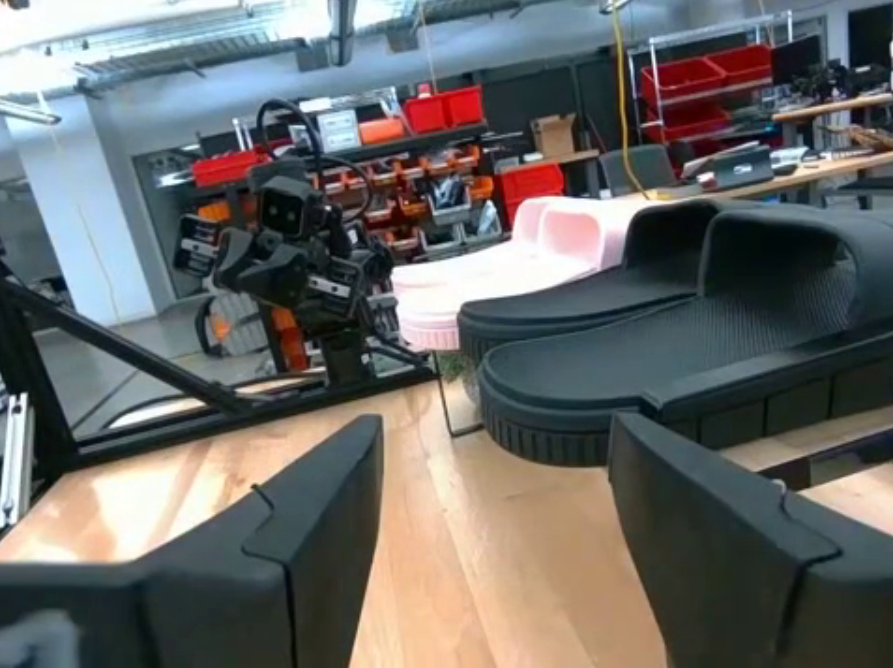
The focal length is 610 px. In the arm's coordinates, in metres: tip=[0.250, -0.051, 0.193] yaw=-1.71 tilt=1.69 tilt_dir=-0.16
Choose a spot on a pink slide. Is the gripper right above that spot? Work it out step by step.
Pink slide: pixel (564, 246)
Going straight down, the gripper lands: below the picture
Gap right in the picture ~ 0.077 m
Gap up in the picture ~ 0.316 m
Picture right, in the arm's axes = (cos(yaw), sin(yaw)) = (cos(-1.71), sin(-1.71)) = (-0.139, -0.990)
Picture up, in the arm's axes = (-sin(yaw), cos(yaw)) = (0.990, -0.139)
Move = gap right * picture right + gap up * picture up = 0.077 * (-0.139, -0.990) + 0.316 * (0.990, -0.139) = (0.302, -0.120) m
Target = tip + move = (0.250, -0.051) + (0.302, -0.120) = (0.552, -0.171) m
Length of the move = sqrt(0.302**2 + (-0.120)**2) = 0.325 m
Lined up (within 0.02 m)? 0.325 >= 0.02, so no
